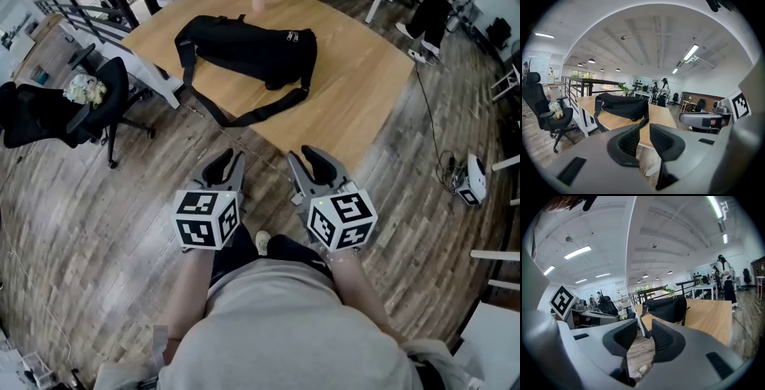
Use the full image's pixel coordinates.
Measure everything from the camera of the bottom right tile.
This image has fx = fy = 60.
The camera depth at the bag at (668, 308) is 0.40 m.
Relative to the camera, the surface at (646, 342) sits at a depth of 0.89 m.
For the surface at (648, 309) versus the surface at (610, 249), closer to the camera is the surface at (648, 309).
Relative to the camera, the surface at (647, 242) sits at a depth of 2.62 m.
Along the camera's viewing axis, the surface at (628, 264) is 2.13 m out.
The camera depth at the surface at (642, 337) is 1.06 m.
